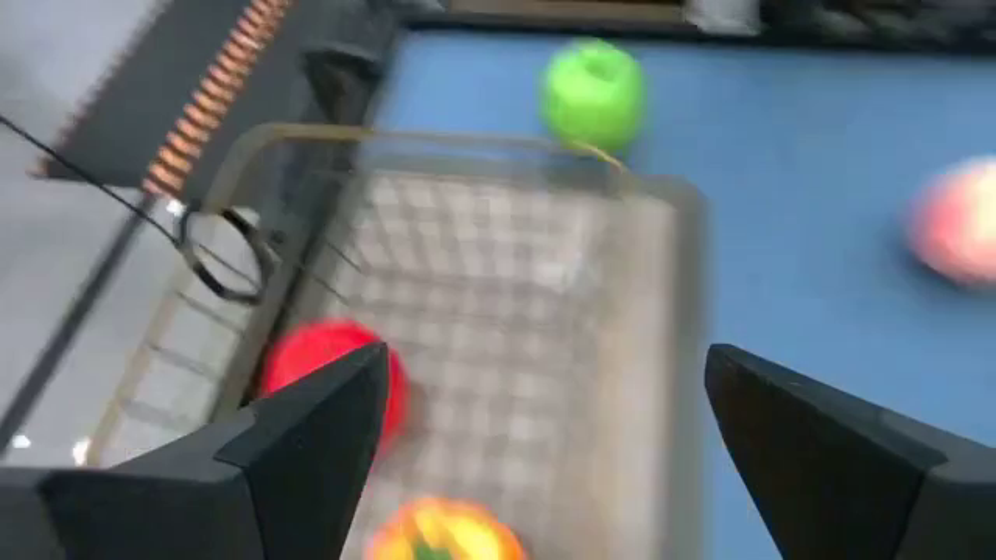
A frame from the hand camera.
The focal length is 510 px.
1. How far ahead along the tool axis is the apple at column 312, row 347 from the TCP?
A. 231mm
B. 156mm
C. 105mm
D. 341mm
B
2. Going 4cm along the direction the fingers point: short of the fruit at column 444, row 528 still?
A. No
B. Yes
B
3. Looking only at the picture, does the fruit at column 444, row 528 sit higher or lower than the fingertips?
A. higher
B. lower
B
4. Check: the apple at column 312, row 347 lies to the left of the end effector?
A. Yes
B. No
A
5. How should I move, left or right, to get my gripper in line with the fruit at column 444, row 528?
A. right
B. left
B
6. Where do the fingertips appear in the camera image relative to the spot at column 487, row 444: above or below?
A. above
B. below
A
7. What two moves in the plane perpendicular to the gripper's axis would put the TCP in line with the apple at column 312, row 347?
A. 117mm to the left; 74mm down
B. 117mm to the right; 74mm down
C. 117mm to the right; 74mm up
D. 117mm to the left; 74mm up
A
